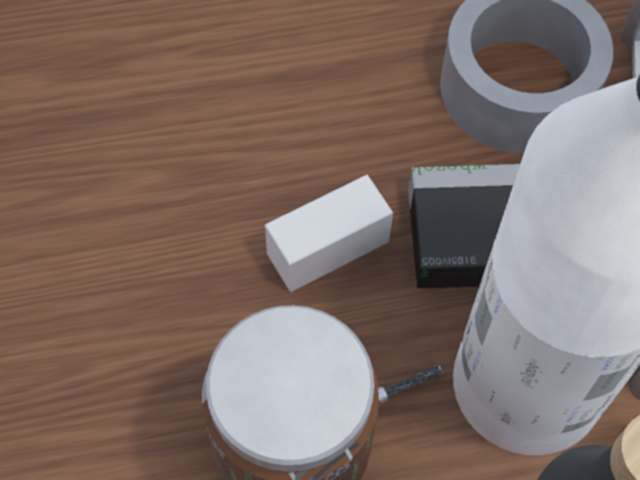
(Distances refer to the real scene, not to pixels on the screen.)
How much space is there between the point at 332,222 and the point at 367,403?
0.477 feet

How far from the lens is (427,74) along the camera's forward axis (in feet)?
2.451

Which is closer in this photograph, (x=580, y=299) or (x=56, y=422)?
(x=580, y=299)

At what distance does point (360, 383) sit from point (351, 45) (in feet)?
0.972

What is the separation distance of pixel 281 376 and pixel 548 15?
0.330 metres

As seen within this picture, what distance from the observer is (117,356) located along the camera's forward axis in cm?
65.3

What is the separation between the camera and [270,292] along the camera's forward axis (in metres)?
0.673

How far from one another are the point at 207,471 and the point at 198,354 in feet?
0.231

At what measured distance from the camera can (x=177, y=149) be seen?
2.356 feet

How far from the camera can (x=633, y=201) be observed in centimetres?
40.3

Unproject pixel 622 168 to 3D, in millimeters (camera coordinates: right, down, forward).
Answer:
(109, -26, 399)

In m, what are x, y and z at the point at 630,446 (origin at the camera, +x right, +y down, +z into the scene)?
(0.110, 0.073, 0.394)

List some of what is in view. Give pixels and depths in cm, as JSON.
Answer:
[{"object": "bolt", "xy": [408, 383], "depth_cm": 64.0}, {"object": "jar", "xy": [290, 398], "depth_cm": 53.7}]

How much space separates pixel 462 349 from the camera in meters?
0.610

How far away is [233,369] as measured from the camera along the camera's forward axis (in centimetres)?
54.3

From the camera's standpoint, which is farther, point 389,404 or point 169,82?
point 169,82

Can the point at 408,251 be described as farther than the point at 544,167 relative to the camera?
Yes

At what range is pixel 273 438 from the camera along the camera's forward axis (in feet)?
1.732
